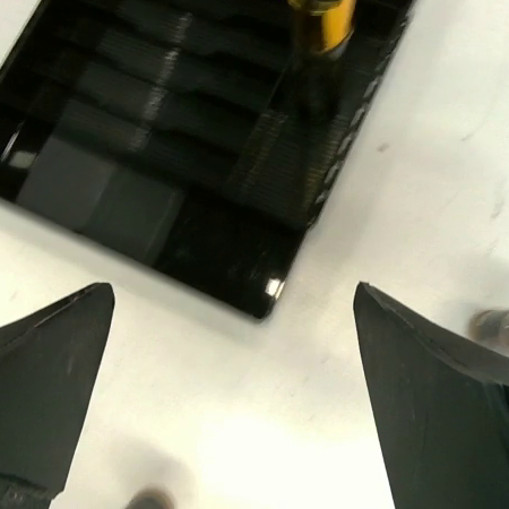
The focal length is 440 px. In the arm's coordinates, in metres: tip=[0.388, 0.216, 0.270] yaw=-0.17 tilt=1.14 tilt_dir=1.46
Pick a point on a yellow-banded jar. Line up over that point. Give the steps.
Yellow-banded jar: at (319, 9)
Spot straight below the gripper: (279, 331)
Offset right in the image: about 0.036 m
Offset up in the image: about 0.185 m
Image right, in the arm's axes = (cos(yaw), sin(yaw)) = (cos(-0.17), sin(-0.17)) = (0.986, -0.169)
Image up, in the arm's axes = (-sin(yaw), cos(yaw)) = (0.169, 0.986)
Move = offset right * image right + offset up * image up = 0.036 * (0.986, -0.169) + 0.185 * (0.169, 0.986) = (0.067, 0.176) m
New position = tip + move = (0.388, 0.216) + (0.067, 0.176) = (0.455, 0.392) m
Length of the move = sqrt(0.067^2 + 0.176^2) = 0.188 m
Lined up to begin with (within 0.02 m)? 0.188 >= 0.02, so no
